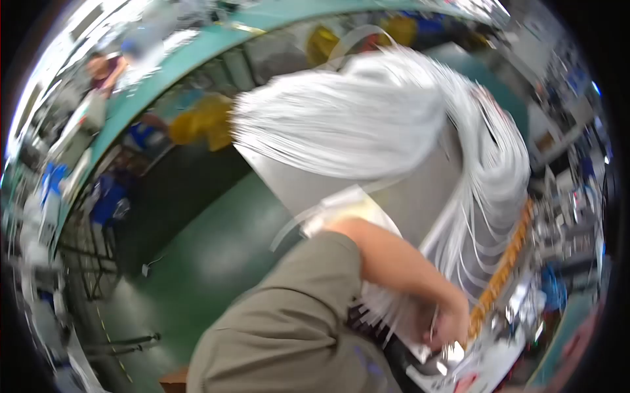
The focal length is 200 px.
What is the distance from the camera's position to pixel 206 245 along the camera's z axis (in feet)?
4.032

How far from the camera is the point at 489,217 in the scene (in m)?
0.351

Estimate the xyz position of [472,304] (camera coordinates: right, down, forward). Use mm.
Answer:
(354, 212, 296)

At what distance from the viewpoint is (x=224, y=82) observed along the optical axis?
5.478 ft

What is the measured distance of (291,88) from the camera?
1.178ft

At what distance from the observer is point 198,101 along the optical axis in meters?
1.086

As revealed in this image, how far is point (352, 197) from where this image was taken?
0.368 metres

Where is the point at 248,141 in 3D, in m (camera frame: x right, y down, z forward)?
(-0.137, -0.145, 0.412)

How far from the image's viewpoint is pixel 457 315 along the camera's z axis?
0.733ft

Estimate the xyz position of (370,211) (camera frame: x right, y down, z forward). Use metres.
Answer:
(0.109, 0.008, 0.361)

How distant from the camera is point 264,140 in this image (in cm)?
40.1

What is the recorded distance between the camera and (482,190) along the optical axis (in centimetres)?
35.3
